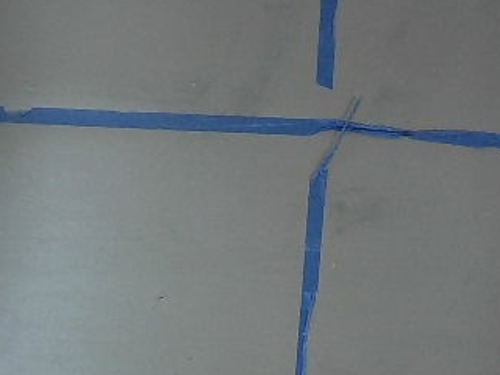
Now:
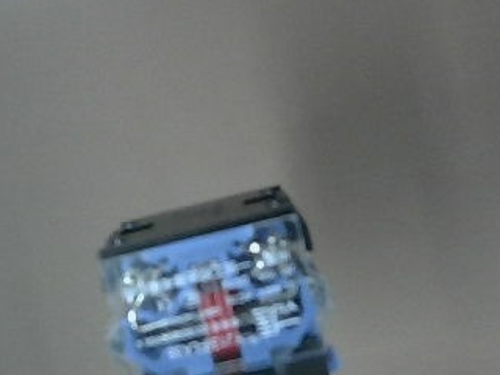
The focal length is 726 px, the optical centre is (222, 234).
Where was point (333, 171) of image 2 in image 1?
out of view
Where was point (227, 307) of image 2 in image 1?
out of view
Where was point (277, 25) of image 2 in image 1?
out of view
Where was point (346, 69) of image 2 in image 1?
out of view
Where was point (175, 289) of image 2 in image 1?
out of view
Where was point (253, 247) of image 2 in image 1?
out of view
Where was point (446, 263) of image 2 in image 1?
out of view
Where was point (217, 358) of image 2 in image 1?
out of view
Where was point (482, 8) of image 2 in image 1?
out of view
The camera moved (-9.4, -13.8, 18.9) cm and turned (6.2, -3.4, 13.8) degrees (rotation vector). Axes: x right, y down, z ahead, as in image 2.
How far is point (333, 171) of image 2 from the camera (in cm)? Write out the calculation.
Match in image 1: out of view, so can't triangulate
Depth ≈ 23.8 cm
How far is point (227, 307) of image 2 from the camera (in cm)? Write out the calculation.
Match in image 1: out of view, so can't triangulate
Depth ≈ 12.6 cm
